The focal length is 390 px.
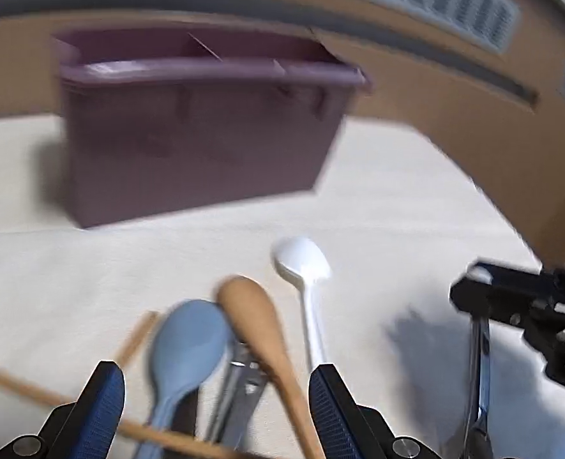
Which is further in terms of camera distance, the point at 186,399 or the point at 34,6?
the point at 34,6

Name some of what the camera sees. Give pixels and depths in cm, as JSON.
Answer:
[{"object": "blue spoon", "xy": [187, 351], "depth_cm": 16.5}, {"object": "wooden spoon", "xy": [258, 325], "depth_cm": 19.4}]

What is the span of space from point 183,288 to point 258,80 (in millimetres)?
119

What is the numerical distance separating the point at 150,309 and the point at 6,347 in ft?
0.254

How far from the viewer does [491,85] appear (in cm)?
50.0

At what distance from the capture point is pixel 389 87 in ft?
1.453

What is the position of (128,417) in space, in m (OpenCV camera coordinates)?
(-0.064, 0.081, 0.145)

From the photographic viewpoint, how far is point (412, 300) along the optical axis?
9.96 inches

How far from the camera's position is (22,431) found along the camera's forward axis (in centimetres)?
12.1

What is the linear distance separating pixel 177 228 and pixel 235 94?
91 millimetres

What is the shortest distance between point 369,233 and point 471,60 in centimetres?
34.1

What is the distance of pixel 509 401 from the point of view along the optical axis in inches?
8.29

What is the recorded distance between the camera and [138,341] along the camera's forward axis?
0.573ft

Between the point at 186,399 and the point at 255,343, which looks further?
the point at 255,343

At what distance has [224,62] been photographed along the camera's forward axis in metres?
0.188

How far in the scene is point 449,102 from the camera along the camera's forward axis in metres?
0.487

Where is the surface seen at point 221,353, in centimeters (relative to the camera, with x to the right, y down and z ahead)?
(-2.8, 5.8, 17.7)

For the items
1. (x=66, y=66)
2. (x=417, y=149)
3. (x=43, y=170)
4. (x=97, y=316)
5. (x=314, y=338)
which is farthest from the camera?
(x=417, y=149)
